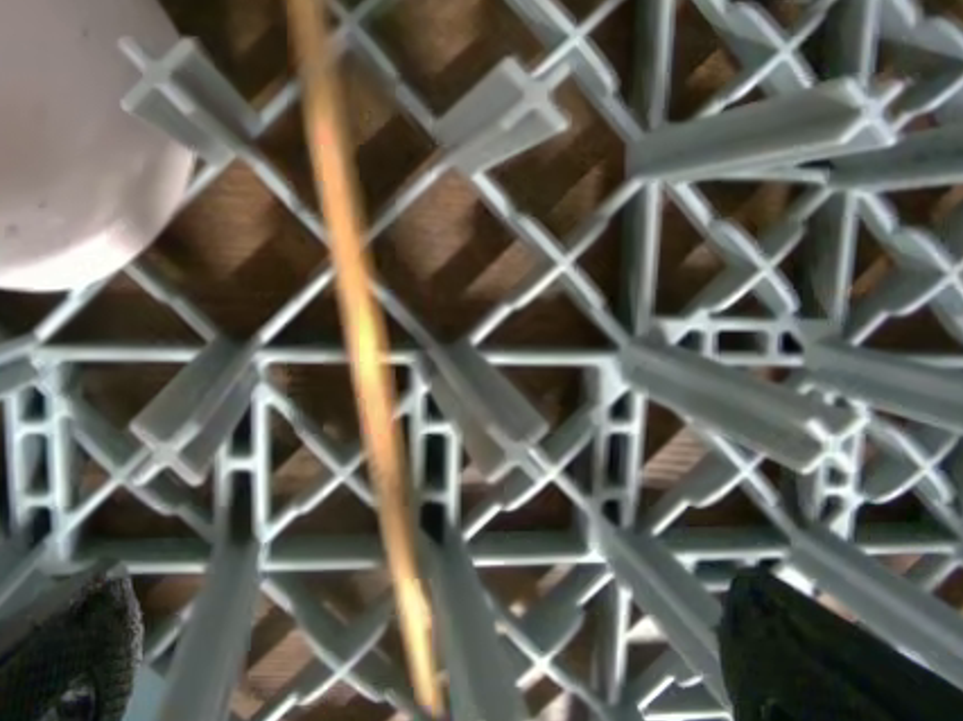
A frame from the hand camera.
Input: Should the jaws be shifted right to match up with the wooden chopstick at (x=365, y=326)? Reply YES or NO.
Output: NO
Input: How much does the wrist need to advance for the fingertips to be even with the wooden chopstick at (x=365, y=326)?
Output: Estimated 9.4 cm.
